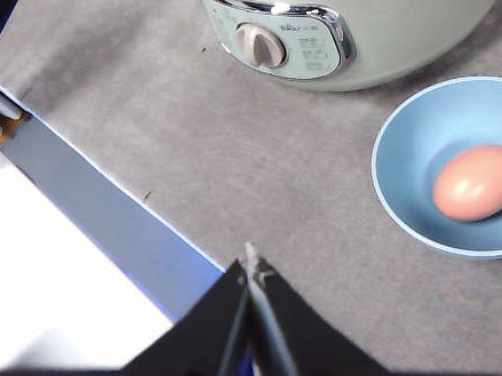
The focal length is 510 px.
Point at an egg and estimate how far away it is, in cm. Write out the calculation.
Position in the image: (479, 181)
Endpoints: (463, 152), (493, 213)
Apparent span = √((493 - 463)² + (213 - 152)²) = 68 px
Real span ≈ 4.2 cm
Distance = focal length · real span / apparent span = 510 · 4.2 / 68 = 31.5 cm
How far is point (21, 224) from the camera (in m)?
0.488
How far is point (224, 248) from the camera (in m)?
0.402
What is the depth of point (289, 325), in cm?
9.4
